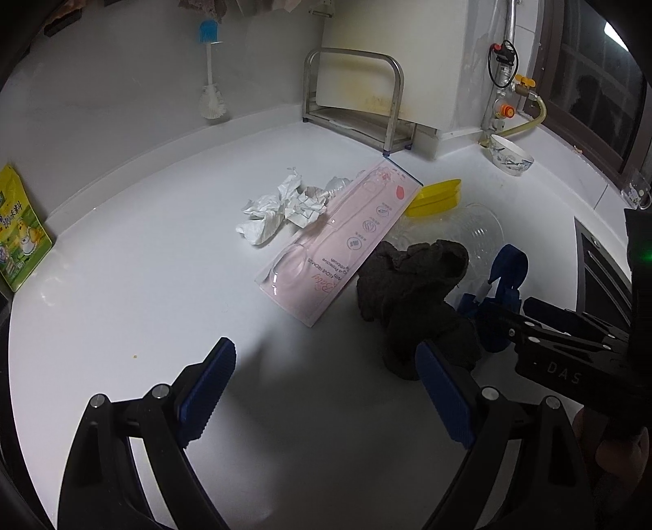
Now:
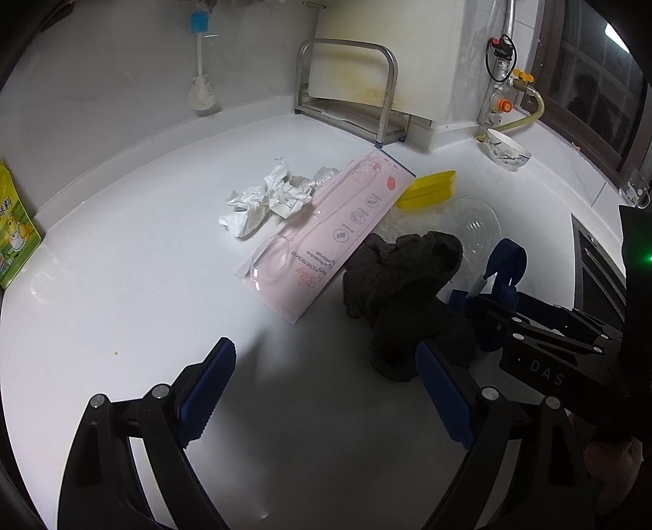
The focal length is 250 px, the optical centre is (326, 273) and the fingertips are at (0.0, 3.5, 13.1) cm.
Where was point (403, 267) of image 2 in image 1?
[413, 273]
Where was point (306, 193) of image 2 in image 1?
[321, 204]
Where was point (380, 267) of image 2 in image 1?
[393, 274]
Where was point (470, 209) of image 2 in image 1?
[475, 216]
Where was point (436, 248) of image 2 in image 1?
[444, 256]
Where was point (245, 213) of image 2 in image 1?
[261, 221]
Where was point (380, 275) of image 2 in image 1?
[393, 281]
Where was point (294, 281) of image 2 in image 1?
[311, 286]
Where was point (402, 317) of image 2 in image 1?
[413, 319]
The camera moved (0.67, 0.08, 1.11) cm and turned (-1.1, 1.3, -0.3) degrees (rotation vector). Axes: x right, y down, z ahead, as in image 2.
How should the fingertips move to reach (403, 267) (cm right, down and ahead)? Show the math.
Same point in image 1: (413, 273)
Lens distortion: small
Without the rotation = (413, 273) rotated by (1.1, -1.3, 0.3) degrees = (407, 269)
Parallax in x = 407 - 403 = 4 px, too small to triangulate
Depth by eye ≈ 13.0 cm
Right of the camera = (x - centre x) · depth / focal length = (403 - 326) · 13.0 / 250 = 4.0 cm
Down from the camera = (y - centre y) · depth / focal length = (267 - 273) · 13.0 / 250 = -0.3 cm
Offset = (right, down, depth) - fingertips = (4.0, -0.3, 13.0) - (0.0, 3.5, 13.1) = (4.0, -3.8, -0.1) cm
Is that point where the fingertips would close? no
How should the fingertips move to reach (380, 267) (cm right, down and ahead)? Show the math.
Same point in image 1: (393, 274)
Lens distortion: small
Without the rotation = (393, 274) rotated by (1.1, -1.3, 0.3) degrees = (387, 270)
Parallax in x = 387 - 380 = 7 px, too small to triangulate
Depth by eye ≈ 14.3 cm
Right of the camera = (x - centre x) · depth / focal length = (380 - 326) · 14.3 / 250 = 3.1 cm
Down from the camera = (y - centre y) · depth / focal length = (267 - 273) · 14.3 / 250 = -0.3 cm
Offset = (right, down, depth) - fingertips = (3.1, -0.3, 14.3) - (0.0, 3.5, 13.1) = (3.1, -3.8, 1.2) cm
Is that point where the fingertips would close? no
